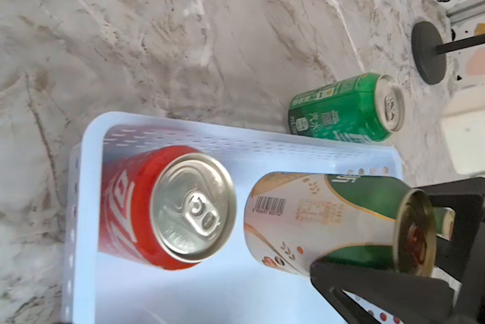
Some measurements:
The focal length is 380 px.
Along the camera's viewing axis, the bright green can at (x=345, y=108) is 36.2 centimetres out.
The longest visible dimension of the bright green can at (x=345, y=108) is 11.9 centimetres.
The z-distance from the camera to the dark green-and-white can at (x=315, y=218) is 22.1 centimetres.
